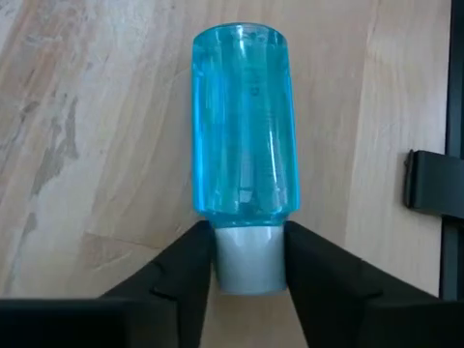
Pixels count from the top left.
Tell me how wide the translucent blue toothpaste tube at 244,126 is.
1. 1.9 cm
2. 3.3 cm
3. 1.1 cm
2. 3.3 cm
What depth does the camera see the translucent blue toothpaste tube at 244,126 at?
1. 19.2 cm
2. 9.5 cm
2. 9.5 cm
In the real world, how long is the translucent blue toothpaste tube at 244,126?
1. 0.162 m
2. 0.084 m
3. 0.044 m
2. 0.084 m
